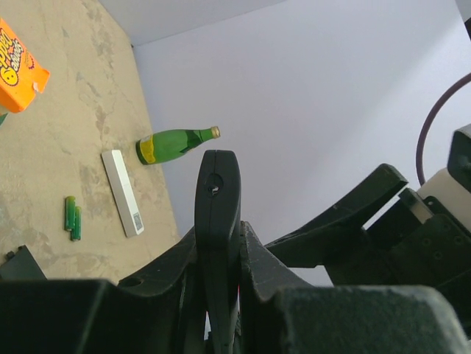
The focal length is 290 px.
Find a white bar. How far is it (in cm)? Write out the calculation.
Location: (123, 193)
Edge pixels: (110, 150), (136, 235)
Size in pixels = √((136 - 110)² + (235 - 150)²) = 89 px
Real size ≈ 14.8 cm
Depth = focal length × real size / size in pixels = 290 × 14.8 / 89 = 48.2 cm
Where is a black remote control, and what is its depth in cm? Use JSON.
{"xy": [217, 199], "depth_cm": 8.7}
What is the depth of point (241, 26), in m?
0.85
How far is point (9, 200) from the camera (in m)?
0.27
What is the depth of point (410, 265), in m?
0.18
